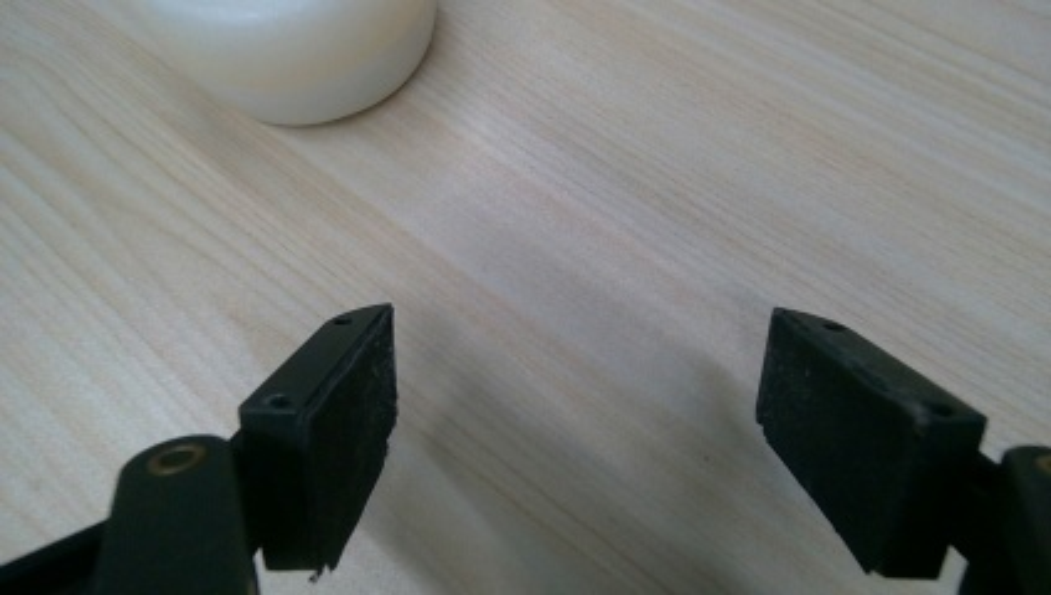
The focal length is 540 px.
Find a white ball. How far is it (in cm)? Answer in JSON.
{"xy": [301, 60], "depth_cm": 10.9}
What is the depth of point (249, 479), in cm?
6.3
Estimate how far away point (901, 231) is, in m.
0.123
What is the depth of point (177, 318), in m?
0.124
